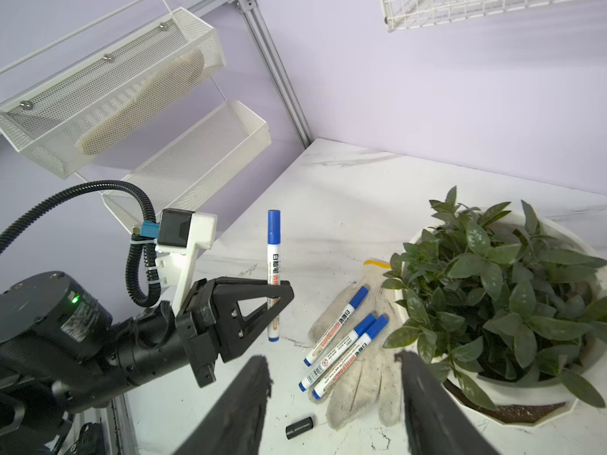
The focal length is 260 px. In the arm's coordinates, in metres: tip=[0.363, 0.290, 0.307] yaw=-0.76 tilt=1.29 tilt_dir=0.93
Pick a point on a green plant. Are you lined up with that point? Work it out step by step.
Green plant: pixel (500, 302)
Going straight down, the gripper lands at: (419, 454)
Offset right in the picture ≈ 0.092 m
Offset up in the picture ≈ 0.058 m
Picture right, in the arm's axes = (cos(yaw), sin(yaw)) = (cos(-0.76), sin(-0.76)) = (0.725, -0.689)
Picture up, in the arm's axes = (-sin(yaw), cos(yaw)) = (0.689, 0.725)
Move = offset right × picture right + offset up × picture up = 0.092 × (0.725, -0.689) + 0.058 × (0.689, 0.725) = (0.107, -0.021) m
Target = tip + move = (0.363, 0.290) + (0.107, -0.021) = (0.470, 0.269) m
Distance to move = √(0.107² + (-0.021)²) = 0.109 m
Lined up (within 0.02 m)? 0.109 ≥ 0.02, so no
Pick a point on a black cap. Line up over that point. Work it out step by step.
Black cap: pixel (303, 425)
Going straight down, the gripper lands at: (419, 454)
Offset right in the picture ≈ -0.138 m
Offset up in the picture ≈ 0.030 m
Picture right, in the arm's axes = (cos(yaw), sin(yaw)) = (cos(-0.76), sin(-0.76)) = (0.725, -0.689)
Picture up, in the arm's axes = (-sin(yaw), cos(yaw)) = (0.689, 0.725)
Move = offset right × picture right + offset up × picture up = -0.138 × (0.725, -0.689) + 0.030 × (0.689, 0.725) = (-0.079, 0.117) m
Target = tip + move = (0.363, 0.290) + (-0.079, 0.117) = (0.284, 0.407) m
Distance to move = √((-0.079)² + 0.117²) = 0.141 m
Lined up already (within 0.02 m)? 0.141 ≥ 0.02, so no
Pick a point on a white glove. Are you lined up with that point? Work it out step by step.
White glove: pixel (369, 381)
Going straight down, the gripper lands at: (419, 454)
Offset right in the picture ≈ -0.048 m
Offset up in the picture ≈ 0.071 m
Picture right, in the arm's axes = (cos(yaw), sin(yaw)) = (cos(-0.76), sin(-0.76)) = (0.725, -0.689)
Picture up, in the arm's axes = (-sin(yaw), cos(yaw)) = (0.689, 0.725)
Move = offset right × picture right + offset up × picture up = -0.048 × (0.725, -0.689) + 0.071 × (0.689, 0.725) = (0.014, 0.085) m
Target = tip + move = (0.363, 0.290) + (0.014, 0.085) = (0.377, 0.375) m
Distance to move = √(0.014² + 0.085²) = 0.086 m
Lined up (within 0.02 m)? 0.086 ≥ 0.02, so no
